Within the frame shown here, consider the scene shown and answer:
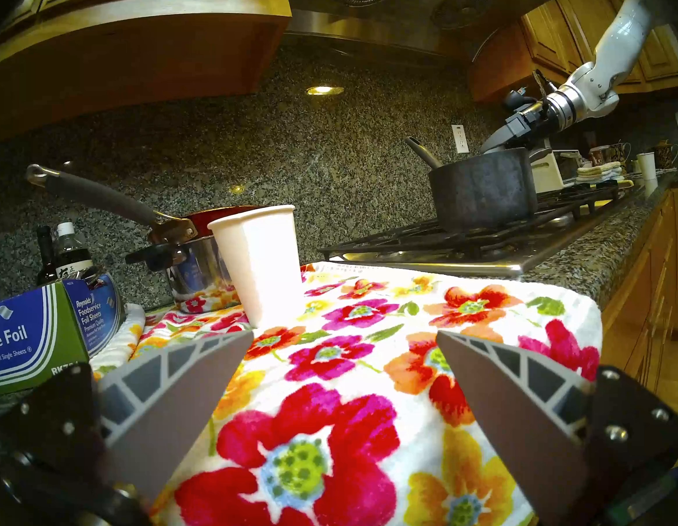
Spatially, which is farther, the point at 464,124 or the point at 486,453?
the point at 464,124

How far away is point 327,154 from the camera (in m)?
0.774

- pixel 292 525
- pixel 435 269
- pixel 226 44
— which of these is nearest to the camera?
pixel 292 525

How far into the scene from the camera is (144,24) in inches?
13.31

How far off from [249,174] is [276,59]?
334 mm

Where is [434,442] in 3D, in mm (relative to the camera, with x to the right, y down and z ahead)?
(37, 70, 103)

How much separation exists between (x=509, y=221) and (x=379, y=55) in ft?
2.558

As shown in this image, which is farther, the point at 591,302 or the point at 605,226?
the point at 605,226

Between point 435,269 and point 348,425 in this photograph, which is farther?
point 435,269

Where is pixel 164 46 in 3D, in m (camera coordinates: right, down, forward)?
(-0.306, -0.377, 0.410)

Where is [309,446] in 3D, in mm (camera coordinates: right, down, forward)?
(-11, 71, 104)

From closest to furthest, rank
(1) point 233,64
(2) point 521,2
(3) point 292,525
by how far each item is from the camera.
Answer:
(3) point 292,525 < (1) point 233,64 < (2) point 521,2

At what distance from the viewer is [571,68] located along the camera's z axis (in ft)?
3.278

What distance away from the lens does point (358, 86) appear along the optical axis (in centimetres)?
81.9

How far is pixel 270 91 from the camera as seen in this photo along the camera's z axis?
694 millimetres

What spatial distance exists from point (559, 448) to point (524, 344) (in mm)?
99

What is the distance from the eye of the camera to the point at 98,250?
52.7 centimetres

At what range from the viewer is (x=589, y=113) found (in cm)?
42.3

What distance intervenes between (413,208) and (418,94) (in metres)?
0.419

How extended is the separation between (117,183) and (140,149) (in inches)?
3.58

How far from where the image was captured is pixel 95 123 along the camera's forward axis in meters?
0.512

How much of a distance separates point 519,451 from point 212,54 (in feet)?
2.232

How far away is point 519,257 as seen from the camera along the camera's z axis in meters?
0.270
